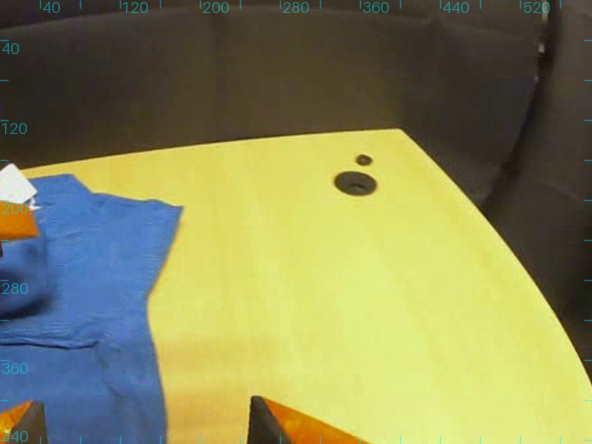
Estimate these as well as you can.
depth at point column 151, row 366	0.304 m
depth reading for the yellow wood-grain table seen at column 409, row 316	0.376 m
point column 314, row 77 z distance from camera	0.598 m
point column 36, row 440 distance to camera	0.102 m
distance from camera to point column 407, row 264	0.433 m
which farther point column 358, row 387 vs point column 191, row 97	point column 191, row 97
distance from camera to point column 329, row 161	0.600 m
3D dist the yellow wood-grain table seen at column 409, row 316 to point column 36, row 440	0.332 m
